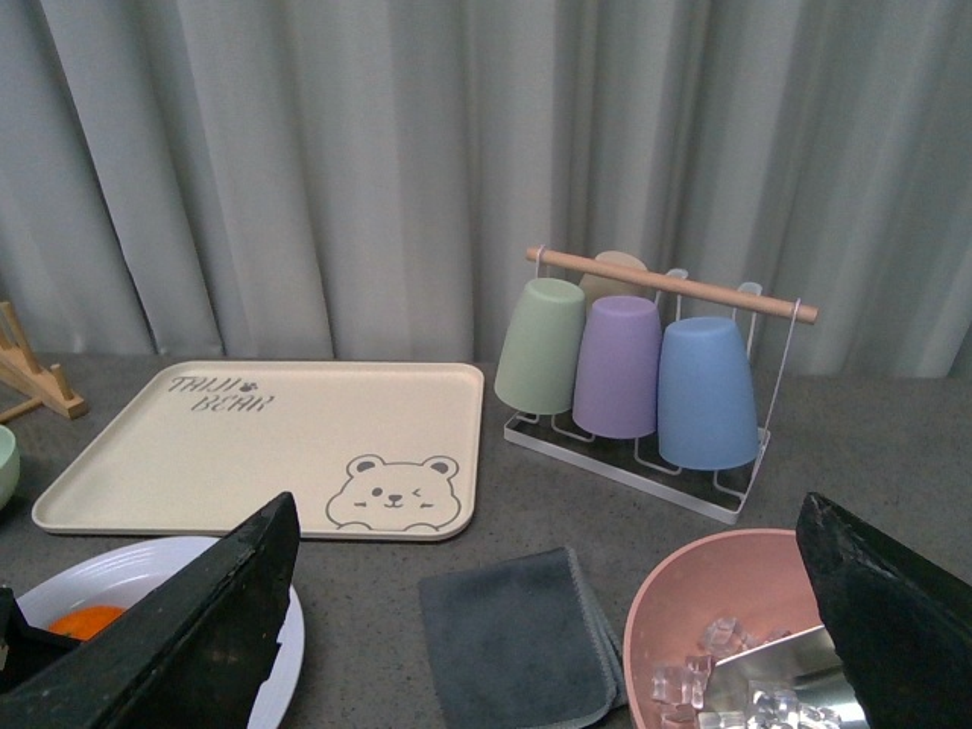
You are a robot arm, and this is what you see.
Swinging the camera left or right would put the plate located at column 123, row 576 farther from the centre of view. Which is it?
right

If the camera pans right, will the orange located at column 82, row 623 drift toward the middle of the frame?
no

Imagine wiping the image blank with a sideways stroke beginning at the right border. Does the orange located at column 82, row 623 vanish ahead of the centre point?
no

